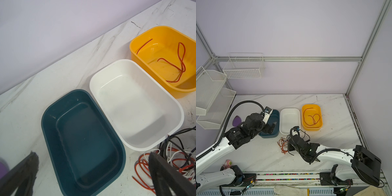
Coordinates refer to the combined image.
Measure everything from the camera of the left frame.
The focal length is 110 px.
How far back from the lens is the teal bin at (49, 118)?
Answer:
0.345m.
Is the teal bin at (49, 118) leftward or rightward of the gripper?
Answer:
Left.
